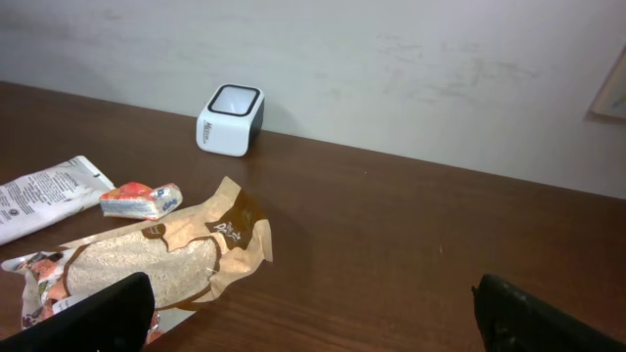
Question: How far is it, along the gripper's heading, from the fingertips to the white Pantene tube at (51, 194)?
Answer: Ignoring sideways offset, the white Pantene tube at (51, 194) is ahead of the fingertips along the gripper's axis by 23.1 centimetres.

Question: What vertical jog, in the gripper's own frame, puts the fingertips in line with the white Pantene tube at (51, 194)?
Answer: The gripper's vertical error to the white Pantene tube at (51, 194), expressed in its own frame, is 9.1 centimetres down.

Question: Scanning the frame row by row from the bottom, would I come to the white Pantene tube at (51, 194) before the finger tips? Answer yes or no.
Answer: No.

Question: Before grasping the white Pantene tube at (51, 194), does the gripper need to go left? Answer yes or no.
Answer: yes

